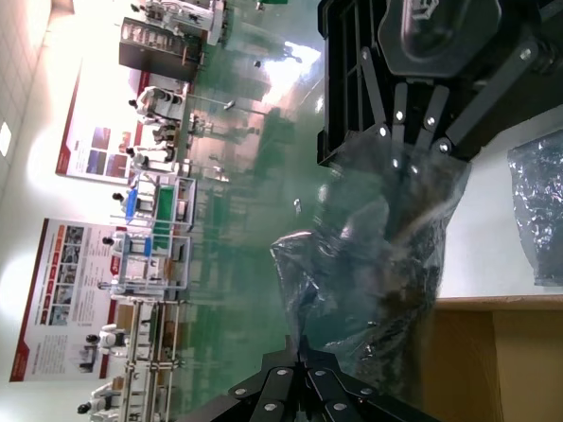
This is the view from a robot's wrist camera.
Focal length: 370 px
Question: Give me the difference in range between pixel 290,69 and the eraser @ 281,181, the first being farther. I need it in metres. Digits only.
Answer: Not found

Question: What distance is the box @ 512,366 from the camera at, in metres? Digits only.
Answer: 0.40

